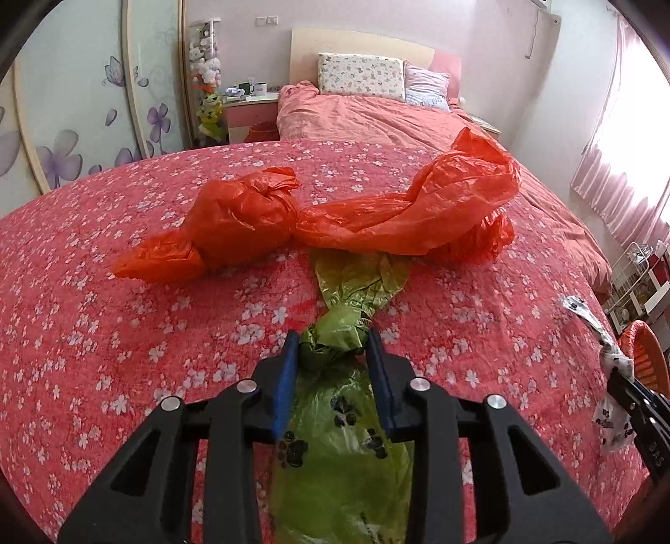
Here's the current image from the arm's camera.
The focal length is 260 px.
Q: What's the range from the camera to the spot at pixel [248, 245], in centimeters?
A: 14.4
Q: Give the pixel coordinates of a green paw-print bag. If something is missing from the image, reply "null".
A: [347, 456]
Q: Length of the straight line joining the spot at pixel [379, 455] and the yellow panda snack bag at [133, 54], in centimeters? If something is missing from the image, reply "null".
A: null
Q: Point to a nightstand, then give the depth in centimeters. If something is missing from the image, reply "null".
A: [251, 113], 155.3 centimeters
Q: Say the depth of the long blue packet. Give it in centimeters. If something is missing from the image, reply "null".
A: null
Q: Which is the more faraway one, the spot at pixel [399, 143] or the spot at pixel [501, 174]?
A: spot at pixel [399, 143]
